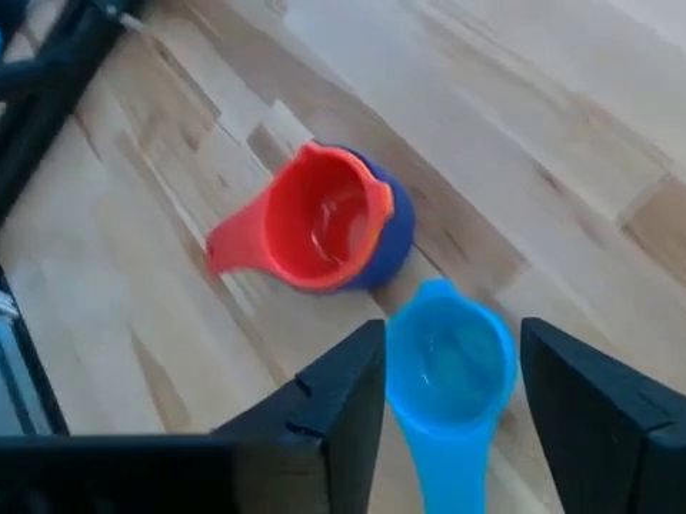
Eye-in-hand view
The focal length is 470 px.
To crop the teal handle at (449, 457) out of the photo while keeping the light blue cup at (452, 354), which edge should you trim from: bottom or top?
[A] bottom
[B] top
[A] bottom
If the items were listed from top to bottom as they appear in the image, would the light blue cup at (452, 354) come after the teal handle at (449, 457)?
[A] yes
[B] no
[B] no
